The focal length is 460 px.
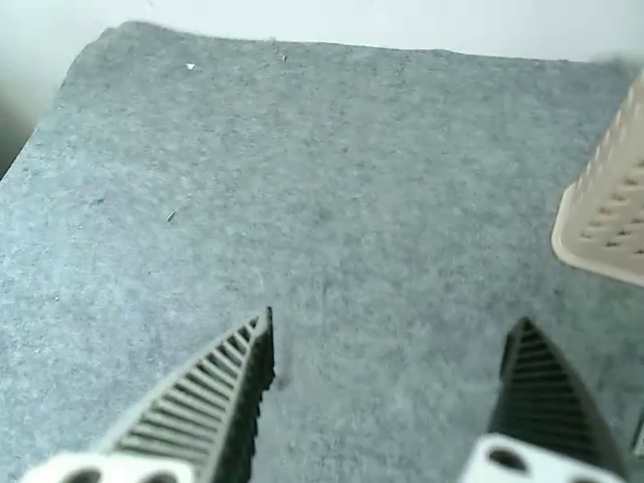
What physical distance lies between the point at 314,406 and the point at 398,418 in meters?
0.049

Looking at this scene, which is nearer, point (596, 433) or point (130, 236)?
point (596, 433)

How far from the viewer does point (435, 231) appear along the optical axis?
29.4 cm

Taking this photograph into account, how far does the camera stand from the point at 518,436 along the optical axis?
0.082m

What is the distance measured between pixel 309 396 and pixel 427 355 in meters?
0.073

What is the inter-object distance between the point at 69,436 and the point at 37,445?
0.021 meters

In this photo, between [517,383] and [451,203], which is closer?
[517,383]

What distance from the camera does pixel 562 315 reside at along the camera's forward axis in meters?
0.273

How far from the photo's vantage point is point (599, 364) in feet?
0.853

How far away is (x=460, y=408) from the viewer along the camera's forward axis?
25.9cm

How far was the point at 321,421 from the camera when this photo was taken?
26.5cm

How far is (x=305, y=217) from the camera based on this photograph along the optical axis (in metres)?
0.298

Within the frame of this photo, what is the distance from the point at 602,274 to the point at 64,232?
0.353 meters

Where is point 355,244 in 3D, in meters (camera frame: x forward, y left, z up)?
(0.291, -0.027, -0.004)

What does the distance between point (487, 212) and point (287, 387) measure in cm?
16.9

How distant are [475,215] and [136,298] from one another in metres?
0.227

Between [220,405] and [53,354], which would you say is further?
[53,354]

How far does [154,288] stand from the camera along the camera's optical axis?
30.0 cm

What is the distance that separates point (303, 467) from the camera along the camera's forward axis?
0.258m

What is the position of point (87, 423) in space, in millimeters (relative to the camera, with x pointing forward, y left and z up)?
(278, 137, -112)

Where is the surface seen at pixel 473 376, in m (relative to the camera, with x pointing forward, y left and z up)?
(0.263, -0.092, -0.080)
